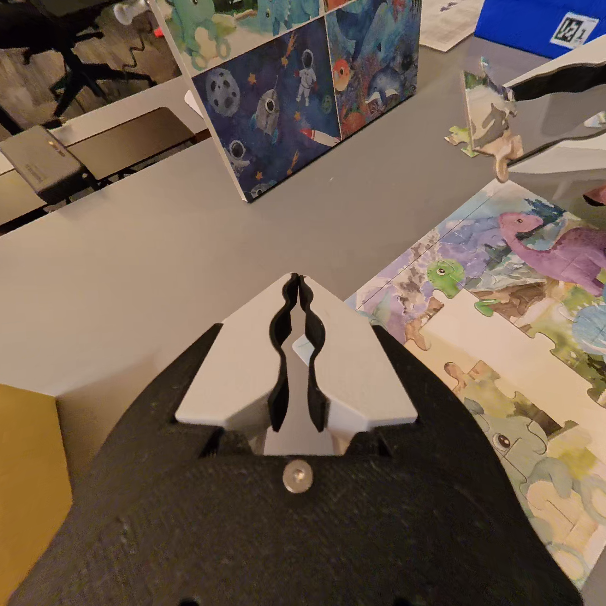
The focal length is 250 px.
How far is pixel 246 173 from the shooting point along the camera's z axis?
264 millimetres

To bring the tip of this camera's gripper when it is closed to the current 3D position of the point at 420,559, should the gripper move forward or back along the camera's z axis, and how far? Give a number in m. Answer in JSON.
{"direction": "back", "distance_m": 0.112}

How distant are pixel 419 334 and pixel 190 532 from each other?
204 mm

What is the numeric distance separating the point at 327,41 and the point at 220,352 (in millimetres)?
328

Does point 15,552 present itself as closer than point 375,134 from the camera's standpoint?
Yes

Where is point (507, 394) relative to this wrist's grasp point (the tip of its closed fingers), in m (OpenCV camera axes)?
(0.151, 0.082, 0.035)

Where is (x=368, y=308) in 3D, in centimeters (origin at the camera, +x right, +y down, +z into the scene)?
(5.7, 0.5, 22.3)

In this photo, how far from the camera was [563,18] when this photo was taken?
13.77 inches

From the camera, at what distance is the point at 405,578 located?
3.9 centimetres

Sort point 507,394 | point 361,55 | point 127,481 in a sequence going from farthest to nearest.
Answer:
point 361,55 → point 507,394 → point 127,481

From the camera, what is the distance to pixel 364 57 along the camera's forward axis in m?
0.287

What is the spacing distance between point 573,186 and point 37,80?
10.343ft

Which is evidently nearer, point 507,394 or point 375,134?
point 507,394

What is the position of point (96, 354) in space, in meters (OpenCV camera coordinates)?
(-0.175, 0.044, 0.216)

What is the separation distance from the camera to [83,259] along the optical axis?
26.1 centimetres

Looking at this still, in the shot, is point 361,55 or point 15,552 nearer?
point 15,552

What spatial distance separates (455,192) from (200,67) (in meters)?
0.267

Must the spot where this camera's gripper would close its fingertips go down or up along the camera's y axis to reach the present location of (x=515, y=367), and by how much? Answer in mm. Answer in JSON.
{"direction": "down", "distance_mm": 64}

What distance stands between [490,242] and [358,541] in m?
0.285

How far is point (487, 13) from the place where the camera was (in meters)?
0.397

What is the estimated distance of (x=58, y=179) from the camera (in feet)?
0.937

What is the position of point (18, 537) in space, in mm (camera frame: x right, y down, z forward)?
(-145, 120, 130)

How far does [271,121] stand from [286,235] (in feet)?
0.375

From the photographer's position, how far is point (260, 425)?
0.070 meters

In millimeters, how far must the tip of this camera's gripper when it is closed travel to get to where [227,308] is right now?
104

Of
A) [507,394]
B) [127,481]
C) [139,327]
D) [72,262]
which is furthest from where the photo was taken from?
[72,262]

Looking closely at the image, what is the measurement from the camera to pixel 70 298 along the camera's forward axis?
24.1 cm
